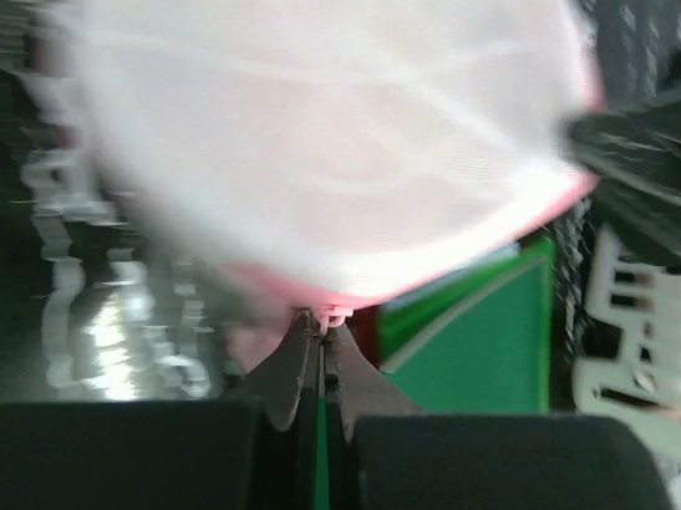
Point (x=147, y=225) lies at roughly 22 cm from the camera.
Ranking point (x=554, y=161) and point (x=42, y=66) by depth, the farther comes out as point (x=42, y=66).
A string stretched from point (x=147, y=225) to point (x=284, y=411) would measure 17 cm.
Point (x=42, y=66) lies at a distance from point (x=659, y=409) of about 50 cm.
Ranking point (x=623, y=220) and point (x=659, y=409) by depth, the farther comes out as point (x=659, y=409).
